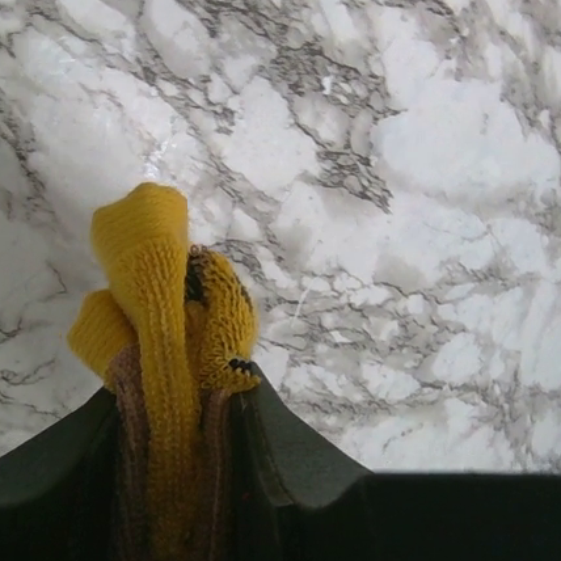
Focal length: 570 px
the yellow cloth at 194,333 lateral displacement ... right by 0.3 cm
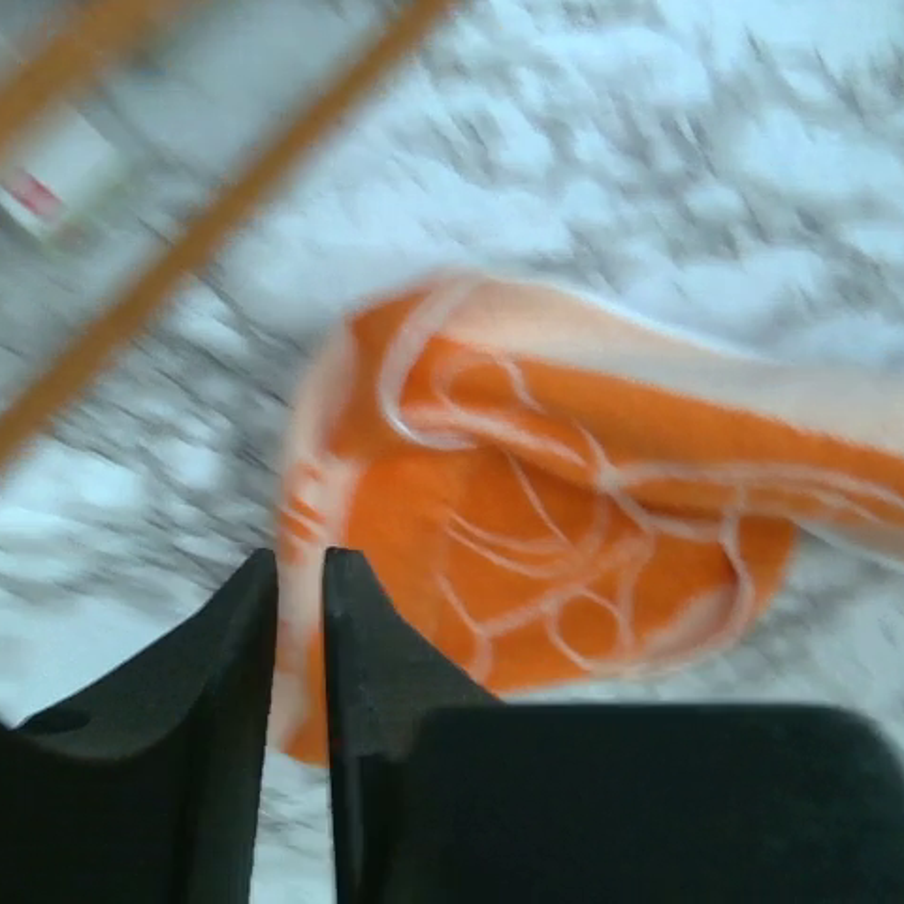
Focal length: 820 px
the towel at 575,469 lateral displacement ... right by 12.6 cm
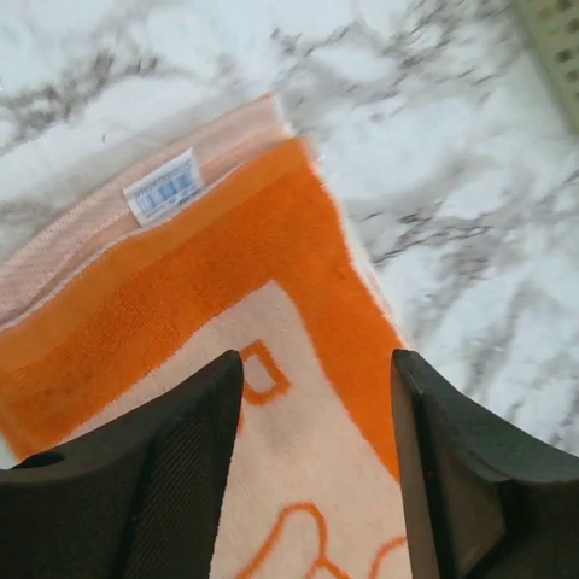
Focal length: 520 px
the towel at 203,262 lateral displacement ... left by 5.0 cm
